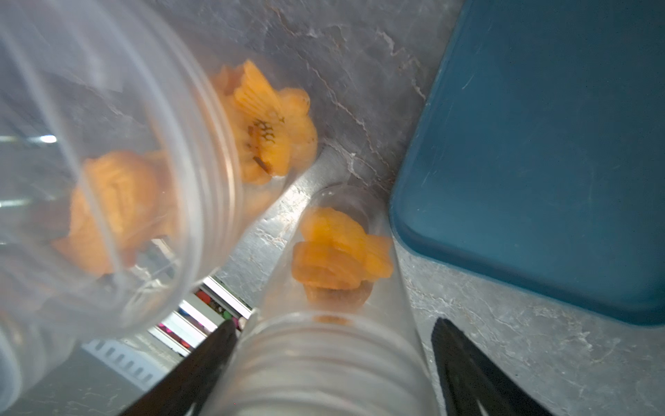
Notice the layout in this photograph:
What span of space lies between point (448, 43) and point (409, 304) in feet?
0.546

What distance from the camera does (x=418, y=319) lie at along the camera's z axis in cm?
19.1

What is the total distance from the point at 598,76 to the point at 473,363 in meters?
0.160

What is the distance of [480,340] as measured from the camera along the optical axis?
0.194 m

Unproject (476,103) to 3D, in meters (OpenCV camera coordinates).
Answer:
(0.082, -0.053, 0.135)

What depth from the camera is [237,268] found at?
190 millimetres

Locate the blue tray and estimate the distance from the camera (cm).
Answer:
(539, 144), 13.9 cm

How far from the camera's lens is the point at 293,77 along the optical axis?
140 mm

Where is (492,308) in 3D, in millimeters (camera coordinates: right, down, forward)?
(124, 78, 183)

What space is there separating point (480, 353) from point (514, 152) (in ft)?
0.391

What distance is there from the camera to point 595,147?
5.41 inches

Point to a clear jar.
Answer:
(324, 363)

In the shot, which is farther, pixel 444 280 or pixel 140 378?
pixel 140 378

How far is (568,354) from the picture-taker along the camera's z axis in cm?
19.3

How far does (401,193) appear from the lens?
15.5 centimetres

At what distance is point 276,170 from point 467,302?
0.565 ft

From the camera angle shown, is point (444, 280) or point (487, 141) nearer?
point (487, 141)

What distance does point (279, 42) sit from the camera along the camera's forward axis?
0.135 m

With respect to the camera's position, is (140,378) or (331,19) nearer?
(331,19)
